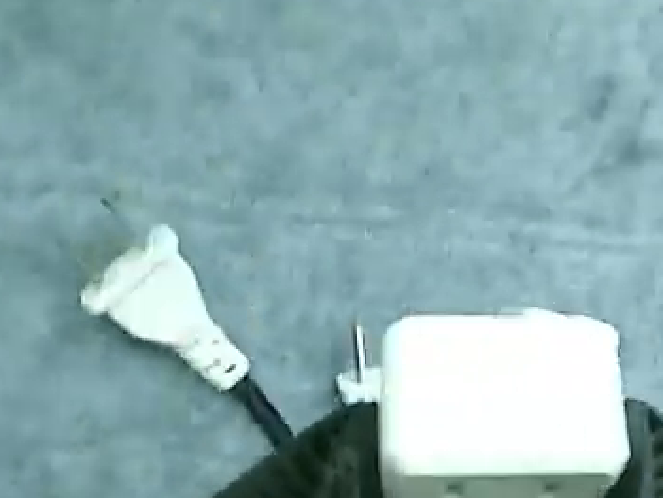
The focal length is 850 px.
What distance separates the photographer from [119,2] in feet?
0.664

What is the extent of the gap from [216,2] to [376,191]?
58mm

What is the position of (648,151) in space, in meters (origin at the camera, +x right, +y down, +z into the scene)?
(0.089, -0.028, 0.230)

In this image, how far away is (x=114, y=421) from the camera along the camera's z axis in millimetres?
210

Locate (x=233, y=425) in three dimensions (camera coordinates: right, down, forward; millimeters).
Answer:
(-24, 44, 216)

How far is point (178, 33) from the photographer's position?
205 mm

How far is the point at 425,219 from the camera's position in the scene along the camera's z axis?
22.0cm

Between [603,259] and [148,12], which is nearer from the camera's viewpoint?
[148,12]

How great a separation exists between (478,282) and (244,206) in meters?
0.064

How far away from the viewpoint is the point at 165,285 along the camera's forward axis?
19.7 cm

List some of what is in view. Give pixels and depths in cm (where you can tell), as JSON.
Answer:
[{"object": "loose white two-prong plug", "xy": [153, 304], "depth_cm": 19.8}, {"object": "white cube-shaped outlet block", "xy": [499, 385]}]

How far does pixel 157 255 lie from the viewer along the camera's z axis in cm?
19.6

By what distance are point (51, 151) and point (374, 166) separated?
0.242ft

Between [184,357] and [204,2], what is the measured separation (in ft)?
0.274

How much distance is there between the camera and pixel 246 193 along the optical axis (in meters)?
0.211

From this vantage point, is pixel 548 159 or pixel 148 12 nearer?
pixel 148 12

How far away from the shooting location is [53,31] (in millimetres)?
200
